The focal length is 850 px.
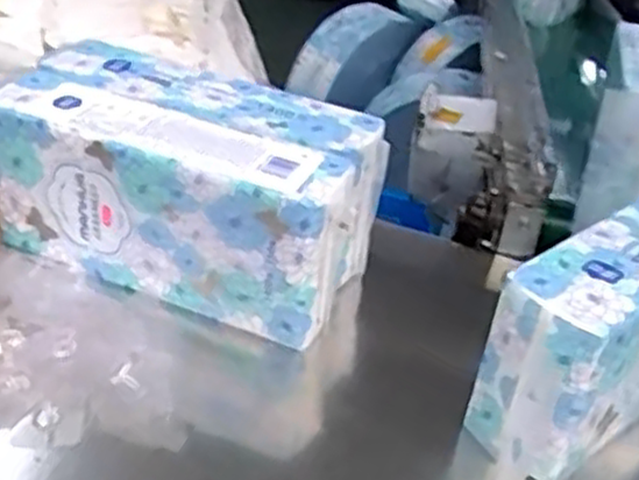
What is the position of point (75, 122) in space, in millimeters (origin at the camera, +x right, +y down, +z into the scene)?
(-210, -100, 723)

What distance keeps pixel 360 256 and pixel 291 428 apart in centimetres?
17.9

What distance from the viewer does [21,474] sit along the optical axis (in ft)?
2.10

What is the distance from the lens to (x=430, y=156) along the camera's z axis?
1.20 meters

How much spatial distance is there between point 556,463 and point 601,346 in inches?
4.63

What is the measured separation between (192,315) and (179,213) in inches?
4.46

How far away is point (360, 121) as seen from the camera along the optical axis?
77.2cm

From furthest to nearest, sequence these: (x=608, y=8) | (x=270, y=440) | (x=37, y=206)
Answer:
(x=608, y=8) → (x=270, y=440) → (x=37, y=206)

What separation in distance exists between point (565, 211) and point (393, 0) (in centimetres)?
116.0

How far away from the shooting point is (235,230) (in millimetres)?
710

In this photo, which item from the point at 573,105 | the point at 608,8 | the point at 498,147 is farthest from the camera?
the point at 573,105

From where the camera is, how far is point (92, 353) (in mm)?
720

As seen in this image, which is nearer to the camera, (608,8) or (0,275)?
(0,275)

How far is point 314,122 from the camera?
76.6cm

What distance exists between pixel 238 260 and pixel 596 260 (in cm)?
29.2

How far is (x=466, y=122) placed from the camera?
117.1 centimetres

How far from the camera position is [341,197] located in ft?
2.27

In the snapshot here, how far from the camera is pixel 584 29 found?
66.03 inches

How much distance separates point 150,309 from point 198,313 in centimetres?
5.1

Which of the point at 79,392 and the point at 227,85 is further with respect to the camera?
the point at 227,85

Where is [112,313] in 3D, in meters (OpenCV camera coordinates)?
(-0.184, 0.066, 0.748)

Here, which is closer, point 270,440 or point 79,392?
point 79,392

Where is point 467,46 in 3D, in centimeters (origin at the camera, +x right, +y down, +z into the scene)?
(32.9, -43.1, 188.7)
